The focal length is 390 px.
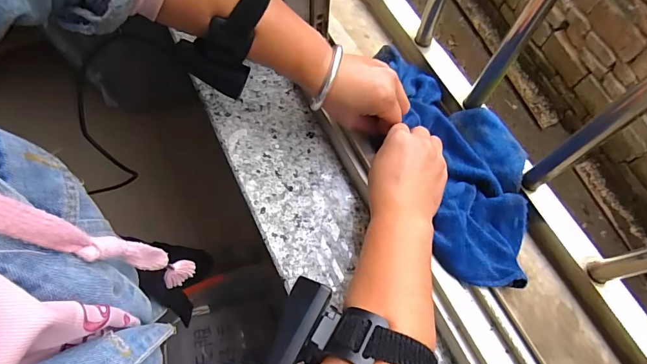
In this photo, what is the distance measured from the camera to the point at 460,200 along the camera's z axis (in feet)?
1.393

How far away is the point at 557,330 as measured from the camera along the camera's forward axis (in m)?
0.398

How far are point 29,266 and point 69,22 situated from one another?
0.636 ft

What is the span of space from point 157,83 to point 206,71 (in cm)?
94.3

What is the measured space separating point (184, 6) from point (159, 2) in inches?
0.72

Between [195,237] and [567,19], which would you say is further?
[567,19]

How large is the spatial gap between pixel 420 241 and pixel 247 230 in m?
0.955

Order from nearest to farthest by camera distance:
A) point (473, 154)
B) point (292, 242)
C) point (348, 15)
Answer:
point (292, 242) → point (473, 154) → point (348, 15)

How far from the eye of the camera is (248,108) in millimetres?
454

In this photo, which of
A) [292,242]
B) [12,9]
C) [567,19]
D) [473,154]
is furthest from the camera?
[567,19]

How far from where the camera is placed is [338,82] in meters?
0.366

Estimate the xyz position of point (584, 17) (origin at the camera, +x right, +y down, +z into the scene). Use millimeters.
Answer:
(1160, -731, 1776)

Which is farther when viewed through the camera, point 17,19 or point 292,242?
point 292,242

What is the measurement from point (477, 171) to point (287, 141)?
22.0 cm

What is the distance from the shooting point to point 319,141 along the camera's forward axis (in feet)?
1.444

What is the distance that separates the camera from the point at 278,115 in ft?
1.484

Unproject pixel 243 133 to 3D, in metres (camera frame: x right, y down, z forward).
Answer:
(-0.091, -0.055, 0.440)

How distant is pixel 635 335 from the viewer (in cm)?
39.8

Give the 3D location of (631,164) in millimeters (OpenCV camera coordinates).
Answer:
(1337, -74, 1729)

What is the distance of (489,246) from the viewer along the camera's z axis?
407 mm

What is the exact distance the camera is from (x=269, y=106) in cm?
45.7

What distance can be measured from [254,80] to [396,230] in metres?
0.270

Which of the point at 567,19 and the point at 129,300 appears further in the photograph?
the point at 567,19
